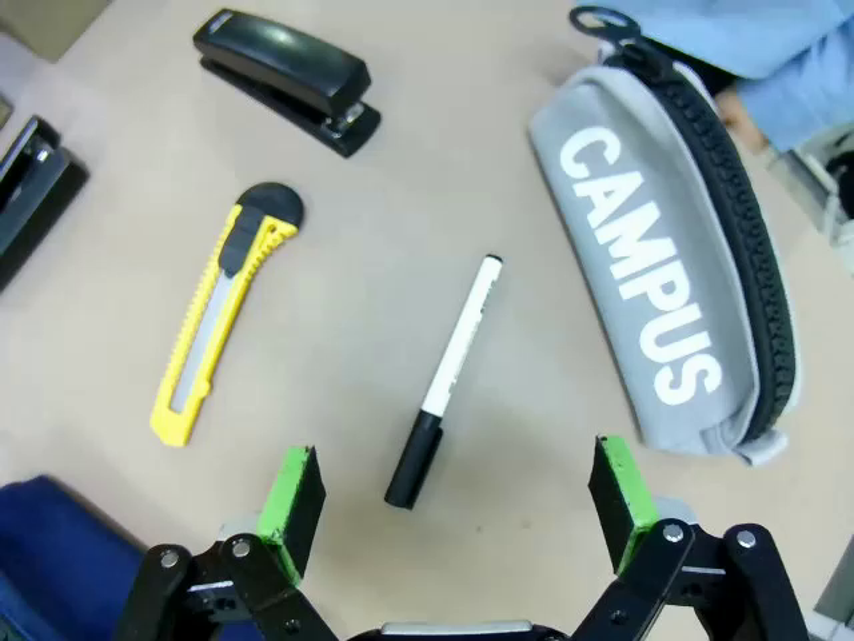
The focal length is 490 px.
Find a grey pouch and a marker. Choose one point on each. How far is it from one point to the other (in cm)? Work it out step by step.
Grey pouch: pixel (647, 180), depth ~ 21.6 cm
Marker: pixel (424, 434), depth ~ 23.5 cm
Offset in the image plane ~ 16.6 cm
Depth offset = 23.5 - 21.6 = 1.9 cm
Distance = sqrt(offset in the image plane**2 + depth offset**2) = sqrt(16.6**2 + 1.9**2) = 16.7 cm
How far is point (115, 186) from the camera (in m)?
0.237
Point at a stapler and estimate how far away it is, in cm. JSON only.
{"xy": [310, 80], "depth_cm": 20.6}
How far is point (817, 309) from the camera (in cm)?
28.5
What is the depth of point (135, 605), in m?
0.072
